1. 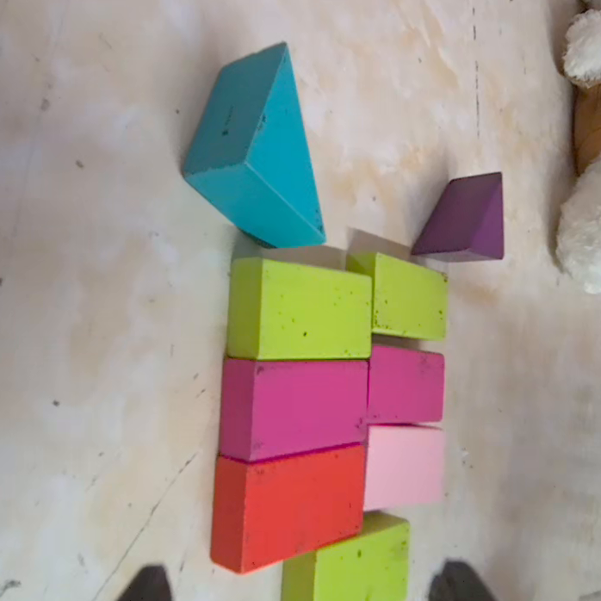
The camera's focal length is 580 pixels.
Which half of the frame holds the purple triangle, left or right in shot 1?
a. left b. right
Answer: b
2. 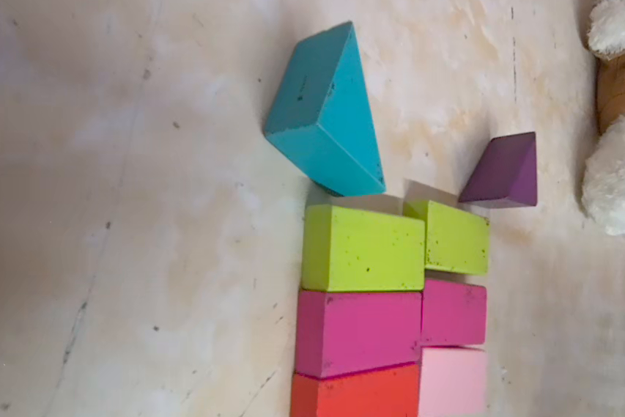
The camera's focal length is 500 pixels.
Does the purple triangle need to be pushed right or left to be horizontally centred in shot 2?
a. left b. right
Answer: a
